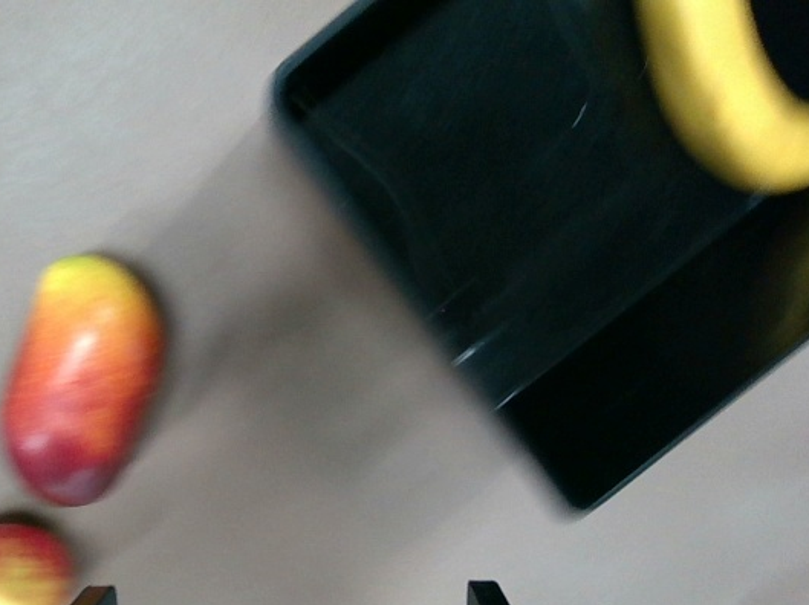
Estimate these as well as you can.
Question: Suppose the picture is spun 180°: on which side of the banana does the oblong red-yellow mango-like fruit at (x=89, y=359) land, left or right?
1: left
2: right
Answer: 2

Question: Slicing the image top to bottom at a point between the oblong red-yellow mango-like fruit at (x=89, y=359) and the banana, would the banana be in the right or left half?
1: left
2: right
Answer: 2

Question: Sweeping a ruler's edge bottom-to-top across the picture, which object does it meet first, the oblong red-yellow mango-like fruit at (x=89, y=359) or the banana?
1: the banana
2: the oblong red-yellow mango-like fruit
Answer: 2

